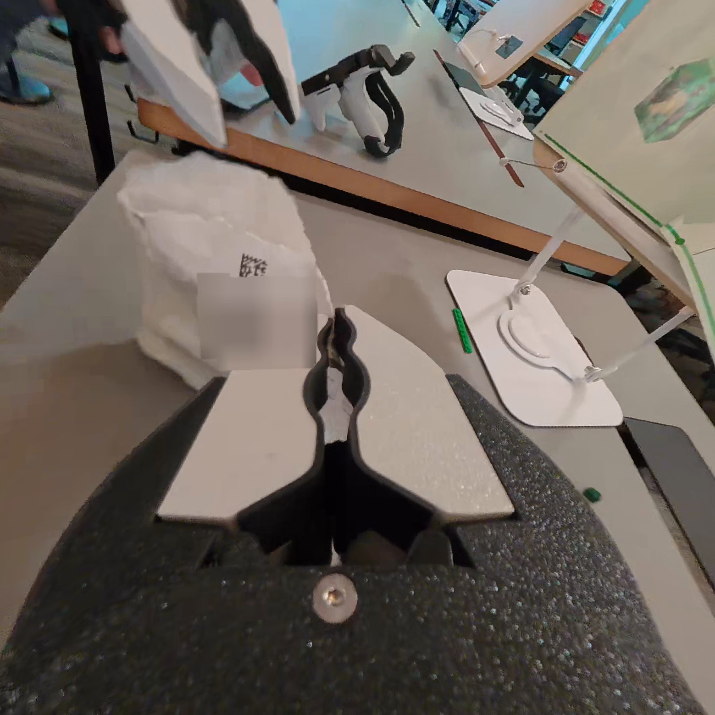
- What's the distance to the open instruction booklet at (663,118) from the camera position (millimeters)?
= 318
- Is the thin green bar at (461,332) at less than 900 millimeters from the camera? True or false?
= True
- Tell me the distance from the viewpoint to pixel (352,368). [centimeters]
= 10
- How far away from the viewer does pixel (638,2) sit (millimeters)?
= 4704
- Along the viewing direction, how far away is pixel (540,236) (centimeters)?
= 57
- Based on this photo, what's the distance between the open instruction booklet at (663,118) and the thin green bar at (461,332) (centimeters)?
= 25
